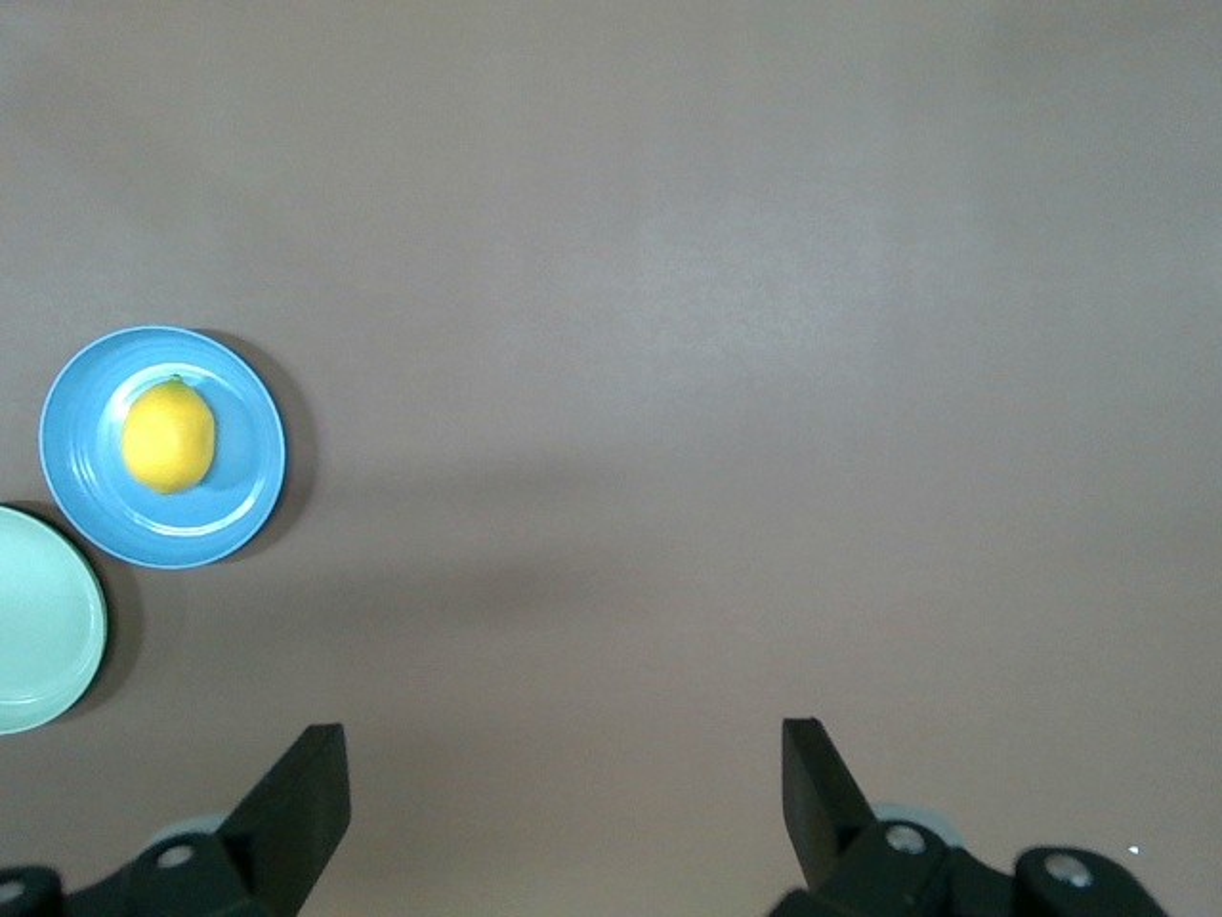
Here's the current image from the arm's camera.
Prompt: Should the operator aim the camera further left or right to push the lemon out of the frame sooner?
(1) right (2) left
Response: 1

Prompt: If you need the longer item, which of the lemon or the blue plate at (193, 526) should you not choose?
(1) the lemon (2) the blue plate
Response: 1

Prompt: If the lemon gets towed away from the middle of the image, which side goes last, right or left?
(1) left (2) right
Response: 2

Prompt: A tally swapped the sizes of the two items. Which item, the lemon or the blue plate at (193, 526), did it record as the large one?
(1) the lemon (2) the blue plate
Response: 1

